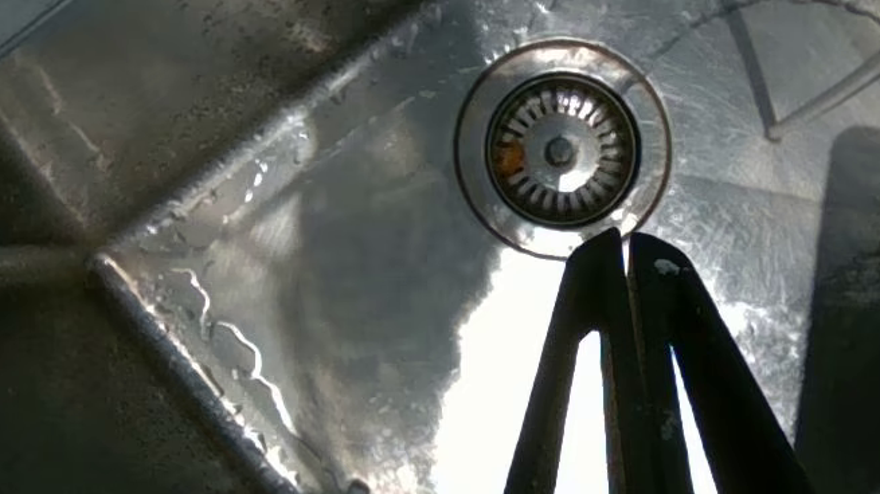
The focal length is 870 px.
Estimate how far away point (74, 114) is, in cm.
30.0
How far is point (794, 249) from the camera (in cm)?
47.6
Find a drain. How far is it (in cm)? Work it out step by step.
Position in the image: (564, 129)
Edge pixels: (461, 183), (661, 106)
Span in pixels = √((661 − 461)² + (183 − 106)²) = 214 px
True span ≈ 11.4 cm
Depth = focal length × true span ÷ span in pixels = 870 × 11.4 ÷ 214 = 46.3 cm
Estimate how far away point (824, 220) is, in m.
0.476
